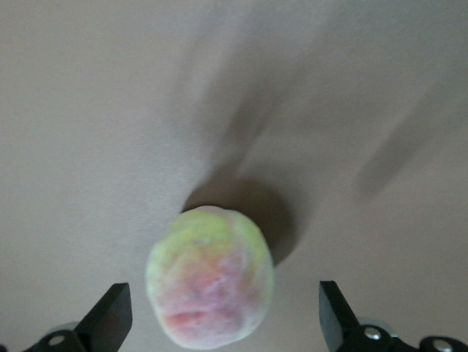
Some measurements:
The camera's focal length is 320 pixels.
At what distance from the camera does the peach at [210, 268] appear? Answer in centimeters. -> 15.6 cm
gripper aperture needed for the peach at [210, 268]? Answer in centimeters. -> 6.7 cm
